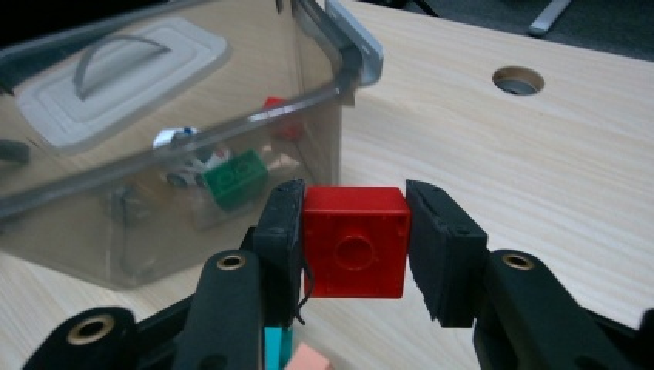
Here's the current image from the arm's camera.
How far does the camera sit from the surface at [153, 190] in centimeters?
17.3 centimetres
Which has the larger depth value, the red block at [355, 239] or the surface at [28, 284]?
the surface at [28, 284]
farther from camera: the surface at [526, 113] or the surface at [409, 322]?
the surface at [526, 113]
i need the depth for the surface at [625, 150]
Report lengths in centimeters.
28.0 centimetres
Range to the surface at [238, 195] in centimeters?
20.7 centimetres
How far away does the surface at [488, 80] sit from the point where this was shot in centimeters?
35.1 centimetres
